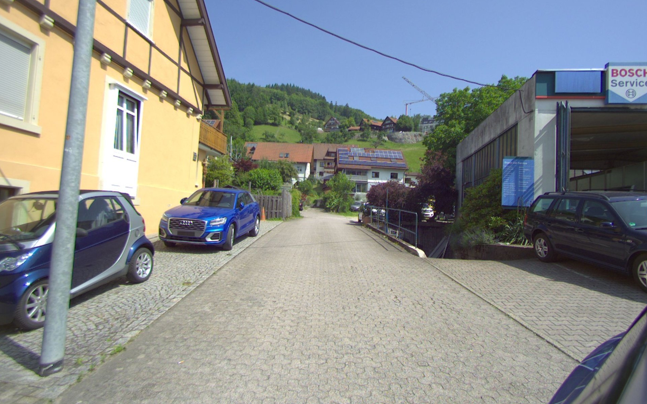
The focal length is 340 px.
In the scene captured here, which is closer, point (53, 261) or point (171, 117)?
point (53, 261)

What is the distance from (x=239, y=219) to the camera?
910cm

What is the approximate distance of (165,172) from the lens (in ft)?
35.4

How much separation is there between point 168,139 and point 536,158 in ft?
38.1

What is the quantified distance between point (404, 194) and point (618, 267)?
14.4m

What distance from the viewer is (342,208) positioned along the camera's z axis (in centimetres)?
4114

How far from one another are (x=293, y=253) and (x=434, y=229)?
13.8m

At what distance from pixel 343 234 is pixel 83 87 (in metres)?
10.6

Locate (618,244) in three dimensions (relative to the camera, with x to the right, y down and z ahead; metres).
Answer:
(4.87, 0.67, 5.63)

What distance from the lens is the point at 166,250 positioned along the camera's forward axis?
824cm

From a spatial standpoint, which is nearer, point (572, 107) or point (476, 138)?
point (572, 107)

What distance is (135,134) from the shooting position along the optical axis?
9.24 metres

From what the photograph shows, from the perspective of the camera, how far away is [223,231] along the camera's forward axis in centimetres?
805

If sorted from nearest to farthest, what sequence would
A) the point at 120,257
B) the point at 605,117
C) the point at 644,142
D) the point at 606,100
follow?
the point at 120,257
the point at 606,100
the point at 605,117
the point at 644,142

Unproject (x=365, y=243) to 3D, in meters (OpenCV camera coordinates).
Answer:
(1.32, 1.26, 10.62)

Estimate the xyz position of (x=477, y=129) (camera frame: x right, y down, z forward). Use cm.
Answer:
(756, -345, 1661)

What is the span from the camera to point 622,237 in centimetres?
551

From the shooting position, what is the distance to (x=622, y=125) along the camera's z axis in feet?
43.4

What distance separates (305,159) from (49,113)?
68.8m

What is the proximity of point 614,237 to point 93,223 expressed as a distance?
8.46m

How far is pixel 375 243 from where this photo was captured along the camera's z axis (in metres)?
10.6

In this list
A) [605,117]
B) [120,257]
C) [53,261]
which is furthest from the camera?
[605,117]

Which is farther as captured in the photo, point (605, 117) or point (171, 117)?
point (605, 117)
